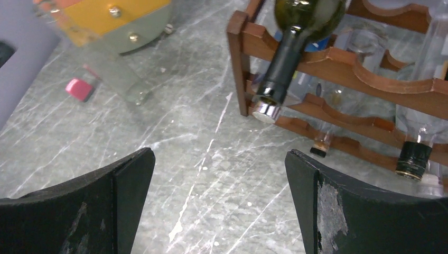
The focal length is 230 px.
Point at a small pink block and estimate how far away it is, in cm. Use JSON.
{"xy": [78, 88], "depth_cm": 51.7}
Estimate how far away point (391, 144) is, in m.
0.324
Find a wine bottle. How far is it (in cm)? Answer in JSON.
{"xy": [308, 18], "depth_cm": 22.5}
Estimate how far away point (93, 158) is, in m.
0.503
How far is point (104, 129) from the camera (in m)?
0.521
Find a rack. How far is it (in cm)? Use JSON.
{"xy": [332, 64], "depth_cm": 22.9}
